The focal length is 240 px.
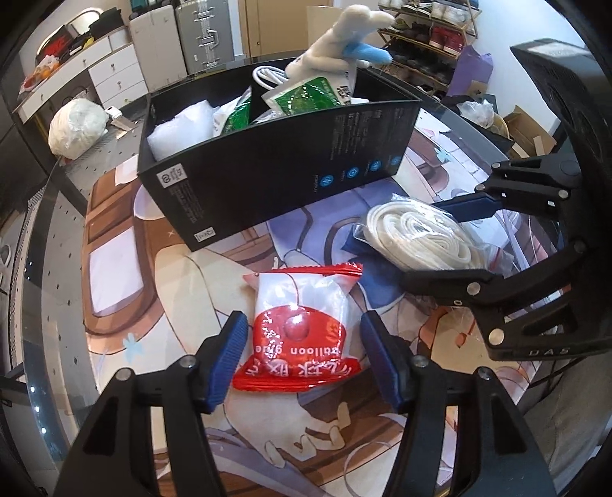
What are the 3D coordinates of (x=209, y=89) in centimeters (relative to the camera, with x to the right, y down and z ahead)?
(-7.8, -13.5, 14.5)

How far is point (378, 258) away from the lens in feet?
0.47

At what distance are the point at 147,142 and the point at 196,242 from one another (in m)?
0.07

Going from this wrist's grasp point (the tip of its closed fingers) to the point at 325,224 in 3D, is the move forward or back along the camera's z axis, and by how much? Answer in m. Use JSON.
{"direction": "forward", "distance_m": 0.025}

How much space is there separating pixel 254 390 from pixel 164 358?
5.9 centimetres

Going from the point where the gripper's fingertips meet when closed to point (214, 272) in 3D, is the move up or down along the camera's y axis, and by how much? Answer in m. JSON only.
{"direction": "up", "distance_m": 0.024}

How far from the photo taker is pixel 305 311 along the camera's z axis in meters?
0.11

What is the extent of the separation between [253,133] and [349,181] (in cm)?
8.5

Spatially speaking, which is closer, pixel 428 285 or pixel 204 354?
pixel 204 354

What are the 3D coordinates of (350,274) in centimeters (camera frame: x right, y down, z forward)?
(2.4, 1.0, 12.1)

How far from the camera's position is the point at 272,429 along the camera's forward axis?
9.6 centimetres

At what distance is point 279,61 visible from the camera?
152 millimetres

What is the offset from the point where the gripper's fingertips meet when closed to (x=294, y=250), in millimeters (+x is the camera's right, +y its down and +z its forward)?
(-6, -37, 16)

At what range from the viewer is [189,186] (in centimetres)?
10.1

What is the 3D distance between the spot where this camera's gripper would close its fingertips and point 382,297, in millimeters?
47

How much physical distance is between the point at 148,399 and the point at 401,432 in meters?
0.12

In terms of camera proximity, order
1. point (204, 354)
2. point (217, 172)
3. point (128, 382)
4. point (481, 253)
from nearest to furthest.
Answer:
point (128, 382) → point (204, 354) → point (217, 172) → point (481, 253)

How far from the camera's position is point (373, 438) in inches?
3.67

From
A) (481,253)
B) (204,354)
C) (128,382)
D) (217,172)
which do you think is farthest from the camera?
(481,253)

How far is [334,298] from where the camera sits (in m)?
0.11

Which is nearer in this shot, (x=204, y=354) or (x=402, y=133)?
(x=204, y=354)

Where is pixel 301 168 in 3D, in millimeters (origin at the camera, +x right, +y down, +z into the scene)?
(-2, -50, 129)

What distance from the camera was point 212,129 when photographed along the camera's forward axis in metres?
0.13

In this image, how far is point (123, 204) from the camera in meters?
0.17

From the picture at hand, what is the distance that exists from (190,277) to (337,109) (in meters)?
0.13

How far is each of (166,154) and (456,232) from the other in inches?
7.18

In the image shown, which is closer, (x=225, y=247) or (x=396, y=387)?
(x=396, y=387)
